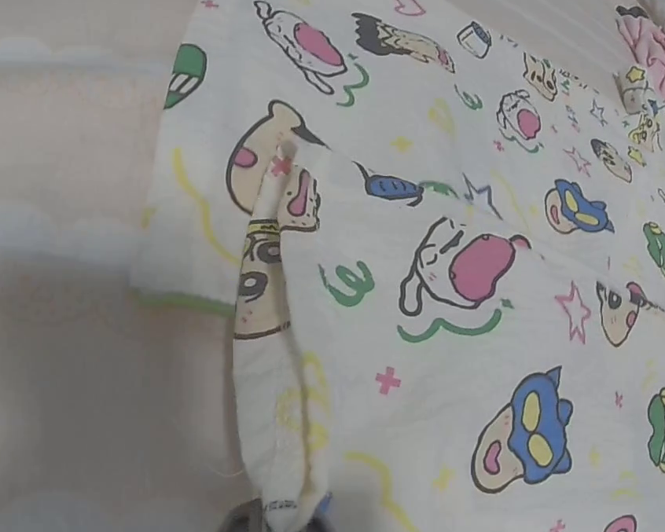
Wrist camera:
Does the spot at pixel <210, 315> or the spot at pixel <210, 112> sit farther from the camera?
The spot at pixel <210, 112>.
How far is the spot at pixel <563, 306> from the spot at pixel <210, 112>?
Roughly 14.6 cm.
Which is nearer to the camera, would you say: the spot at pixel <563, 306> or the spot at pixel <453, 462>?
The spot at pixel <453, 462>.
